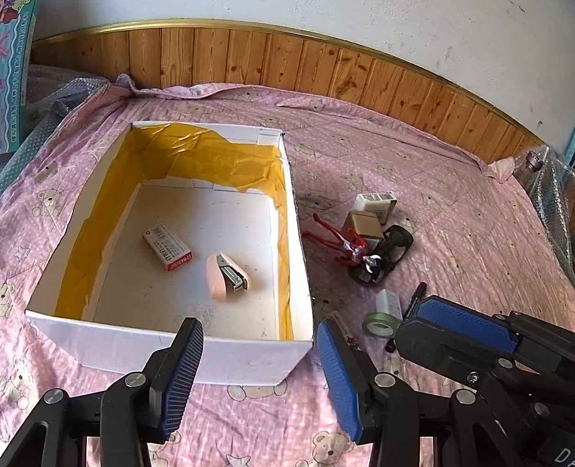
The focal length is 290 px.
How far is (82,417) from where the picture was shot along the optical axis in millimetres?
52

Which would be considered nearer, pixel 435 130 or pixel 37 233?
pixel 37 233

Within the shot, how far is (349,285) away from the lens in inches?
15.07

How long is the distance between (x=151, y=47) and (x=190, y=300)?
2.221ft

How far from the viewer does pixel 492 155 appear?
2.683 ft

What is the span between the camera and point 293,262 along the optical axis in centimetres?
26.0

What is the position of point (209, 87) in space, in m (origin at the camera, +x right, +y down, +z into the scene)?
(-0.196, -0.387, 0.665)

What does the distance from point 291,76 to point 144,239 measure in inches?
22.56

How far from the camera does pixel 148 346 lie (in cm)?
18.0

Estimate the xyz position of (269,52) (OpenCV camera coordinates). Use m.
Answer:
(-0.036, -0.465, 0.627)

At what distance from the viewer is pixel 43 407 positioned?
4.7cm

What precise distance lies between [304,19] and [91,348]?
2.518 feet

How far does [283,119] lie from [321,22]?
11.25 inches

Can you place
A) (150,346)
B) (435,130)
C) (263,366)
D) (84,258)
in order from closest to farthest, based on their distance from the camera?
(150,346) < (263,366) < (84,258) < (435,130)

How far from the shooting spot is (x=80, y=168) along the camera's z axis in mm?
404

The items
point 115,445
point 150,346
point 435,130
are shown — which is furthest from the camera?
point 435,130

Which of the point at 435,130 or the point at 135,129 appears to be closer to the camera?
the point at 135,129

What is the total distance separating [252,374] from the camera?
23.6cm

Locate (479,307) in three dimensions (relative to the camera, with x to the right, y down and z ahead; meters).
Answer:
(0.336, 0.121, 0.405)

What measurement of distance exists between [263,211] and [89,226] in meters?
0.257

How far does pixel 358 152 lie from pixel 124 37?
688 millimetres

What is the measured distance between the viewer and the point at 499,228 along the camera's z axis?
599 millimetres

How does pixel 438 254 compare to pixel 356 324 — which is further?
pixel 438 254
